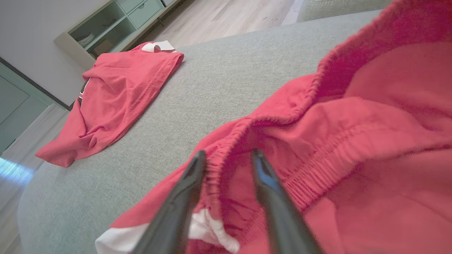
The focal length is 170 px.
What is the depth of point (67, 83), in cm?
161.3
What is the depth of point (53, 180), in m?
0.278
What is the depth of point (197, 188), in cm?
8.2
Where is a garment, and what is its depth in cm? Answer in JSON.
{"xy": [126, 78], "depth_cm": 25.4}
